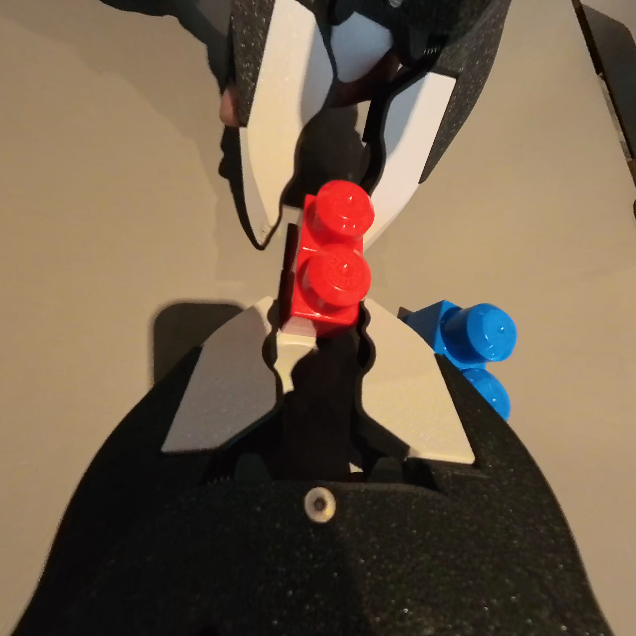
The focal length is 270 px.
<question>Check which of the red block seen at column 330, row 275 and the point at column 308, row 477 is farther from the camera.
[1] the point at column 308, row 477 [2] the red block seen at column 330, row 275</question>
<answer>[1] the point at column 308, row 477</answer>
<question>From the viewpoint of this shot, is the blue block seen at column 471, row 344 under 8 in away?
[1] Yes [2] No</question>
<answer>[1] Yes</answer>
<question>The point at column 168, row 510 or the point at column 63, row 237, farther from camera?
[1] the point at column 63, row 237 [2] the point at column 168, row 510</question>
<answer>[1] the point at column 63, row 237</answer>
